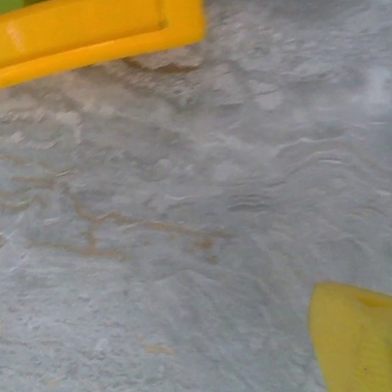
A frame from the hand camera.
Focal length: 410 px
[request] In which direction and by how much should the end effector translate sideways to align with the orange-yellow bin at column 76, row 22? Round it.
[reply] left: 3 centimeters
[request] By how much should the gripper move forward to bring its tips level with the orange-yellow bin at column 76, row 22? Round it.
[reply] 9 centimeters
